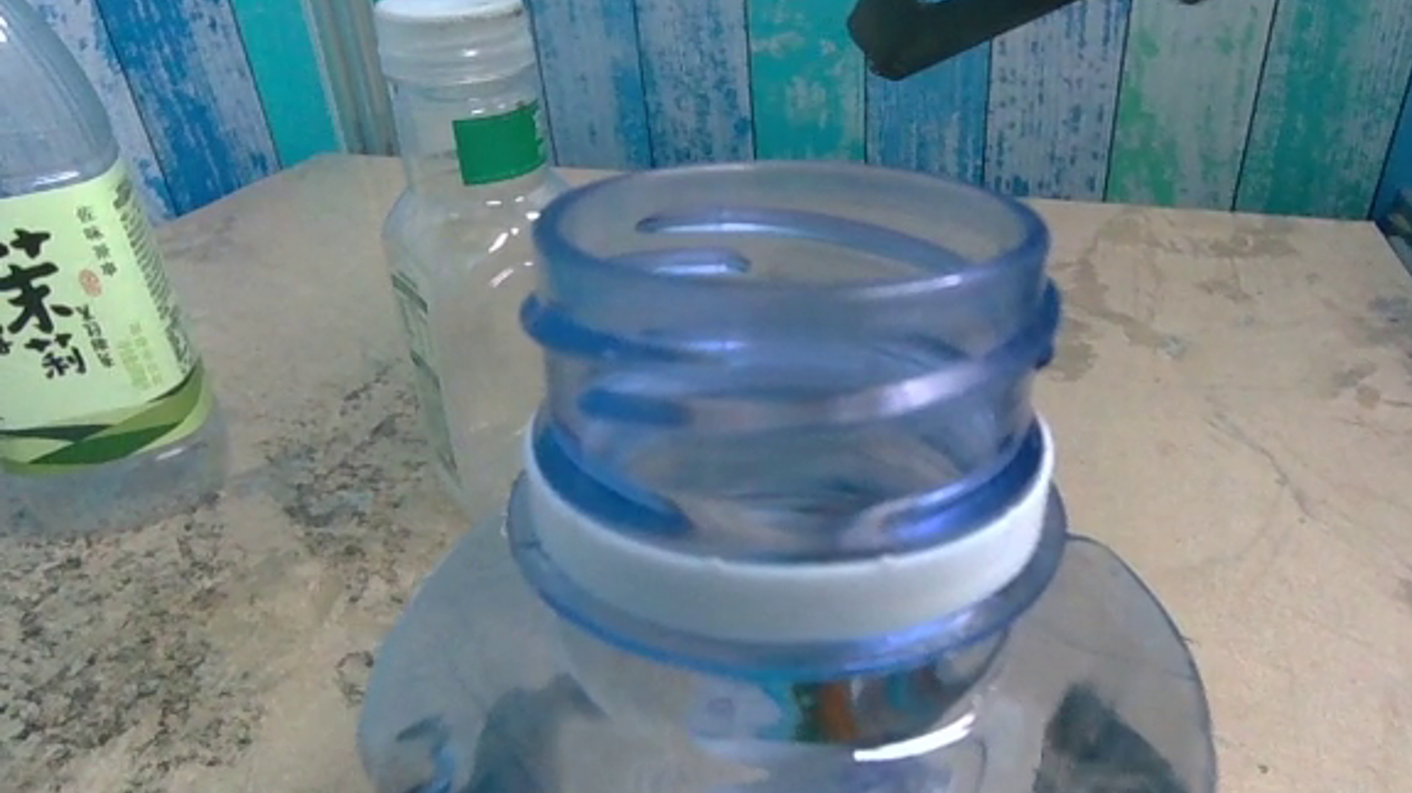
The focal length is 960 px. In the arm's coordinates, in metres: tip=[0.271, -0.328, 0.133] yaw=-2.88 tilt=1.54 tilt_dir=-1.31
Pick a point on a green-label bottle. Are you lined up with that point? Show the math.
Green-label bottle: at (74, 322)
Spot straight below the gripper: below the image
Offset right in the image ≈ -0.219 m
Offset up in the image ≈ 0.191 m
Image right, in the arm's axes = (cos(yaw), sin(yaw)) = (cos(-2.88), sin(-2.88)) = (-0.966, -0.259)
Image up, in the arm's axes = (-sin(yaw), cos(yaw)) = (0.259, -0.966)
Move = offset right × image right + offset up × image up = -0.219 × (-0.966, -0.259) + 0.191 × (0.259, -0.966) = (0.261, -0.128) m
Target = tip + move = (0.271, -0.328) + (0.261, -0.128) = (0.532, -0.456) m
Distance to move = √(0.261² + (-0.128)²) = 0.291 m
Lined up (within 0.02 m)? 0.291 ≥ 0.02, so no
